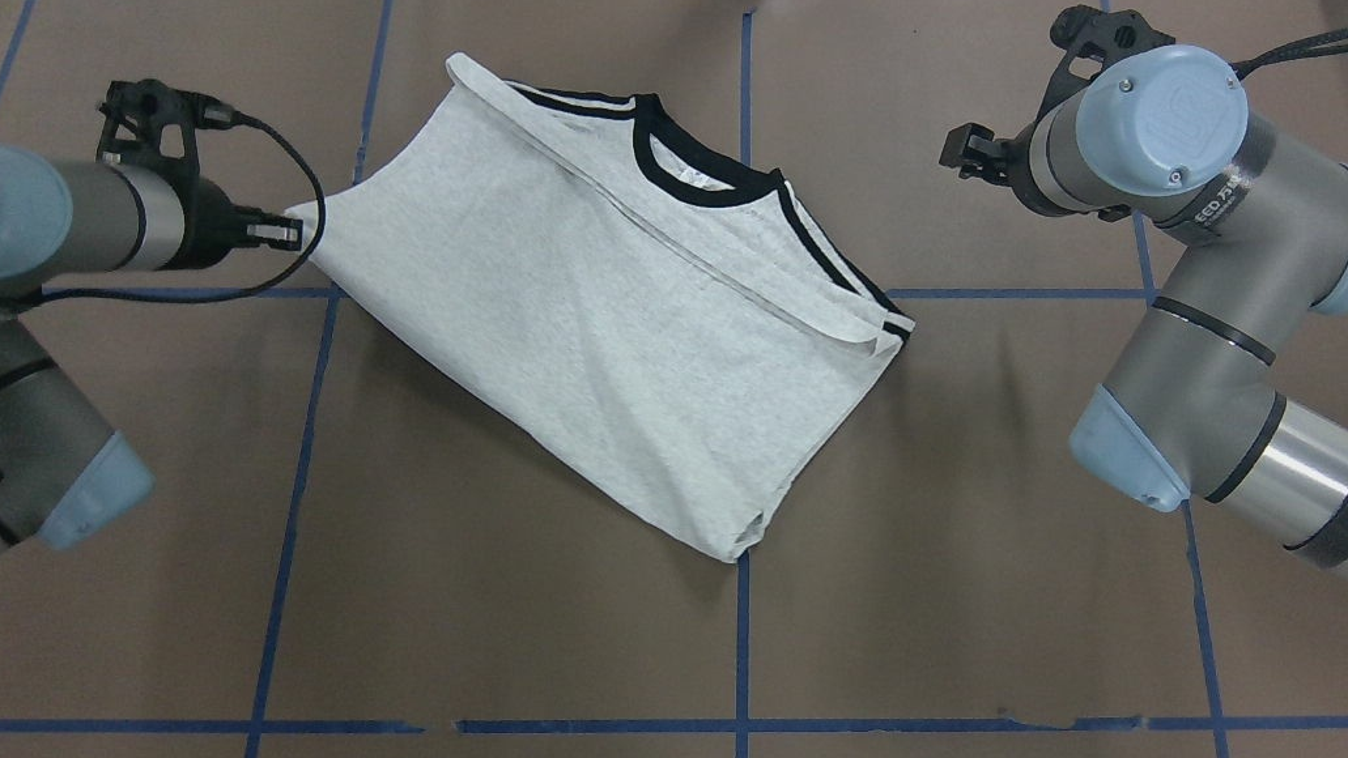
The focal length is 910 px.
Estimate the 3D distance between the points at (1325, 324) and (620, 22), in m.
0.799
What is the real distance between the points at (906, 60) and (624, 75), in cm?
30.7
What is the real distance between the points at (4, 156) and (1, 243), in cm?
5.2
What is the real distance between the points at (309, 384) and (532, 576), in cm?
28.8
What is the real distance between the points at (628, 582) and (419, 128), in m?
0.523
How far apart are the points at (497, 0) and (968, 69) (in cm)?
53.0
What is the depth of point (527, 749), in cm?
74.8
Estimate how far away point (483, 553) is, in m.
0.803
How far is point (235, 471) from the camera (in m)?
0.827
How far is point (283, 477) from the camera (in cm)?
82.5
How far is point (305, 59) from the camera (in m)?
0.989
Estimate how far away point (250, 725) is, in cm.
75.2
